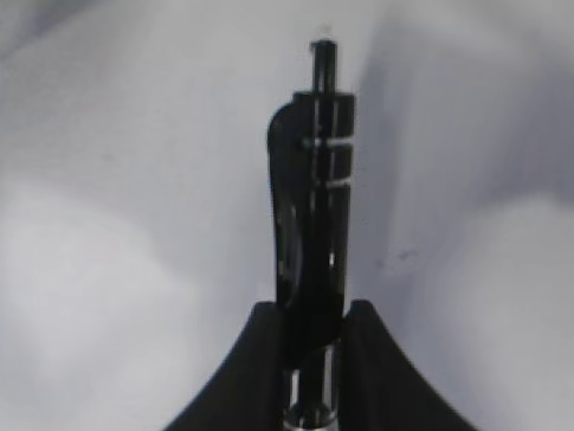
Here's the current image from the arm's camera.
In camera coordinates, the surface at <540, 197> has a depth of 5.1 inches.
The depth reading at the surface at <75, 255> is 5.9 inches.
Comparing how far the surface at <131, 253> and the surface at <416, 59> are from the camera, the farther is the surface at <131, 253>.
